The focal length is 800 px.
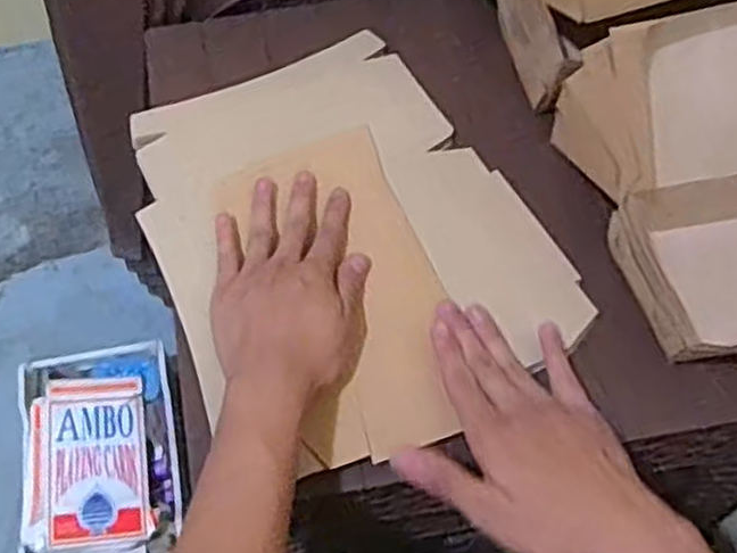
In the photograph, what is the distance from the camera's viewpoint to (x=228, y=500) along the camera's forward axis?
1.418 ft

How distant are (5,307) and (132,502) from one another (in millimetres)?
432

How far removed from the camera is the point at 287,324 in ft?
1.686

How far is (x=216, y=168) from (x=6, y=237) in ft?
2.717

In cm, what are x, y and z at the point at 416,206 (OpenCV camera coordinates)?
(3.4, -5.5, 62.3)

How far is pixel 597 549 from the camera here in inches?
17.55

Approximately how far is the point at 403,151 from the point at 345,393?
0.687 feet

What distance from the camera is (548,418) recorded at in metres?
0.506

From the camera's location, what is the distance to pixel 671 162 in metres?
0.563

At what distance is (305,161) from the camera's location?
635 mm

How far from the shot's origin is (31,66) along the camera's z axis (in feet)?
4.767

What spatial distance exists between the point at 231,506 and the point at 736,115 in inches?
16.40

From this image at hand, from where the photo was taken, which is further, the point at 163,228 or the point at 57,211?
the point at 57,211

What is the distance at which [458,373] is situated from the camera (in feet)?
1.748

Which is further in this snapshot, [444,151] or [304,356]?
[444,151]

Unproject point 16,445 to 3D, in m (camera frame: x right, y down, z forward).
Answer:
(-0.495, 0.236, 1.087)

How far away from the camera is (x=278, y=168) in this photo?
629 millimetres

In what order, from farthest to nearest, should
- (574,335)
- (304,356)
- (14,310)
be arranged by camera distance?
(14,310)
(574,335)
(304,356)

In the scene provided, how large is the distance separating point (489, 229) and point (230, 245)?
19.4 centimetres

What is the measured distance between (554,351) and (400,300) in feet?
0.354

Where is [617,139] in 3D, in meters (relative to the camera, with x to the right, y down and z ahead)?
(0.164, -0.094, 0.560)

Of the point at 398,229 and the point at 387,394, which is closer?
the point at 387,394

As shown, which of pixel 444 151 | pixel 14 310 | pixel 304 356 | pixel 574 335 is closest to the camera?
pixel 304 356
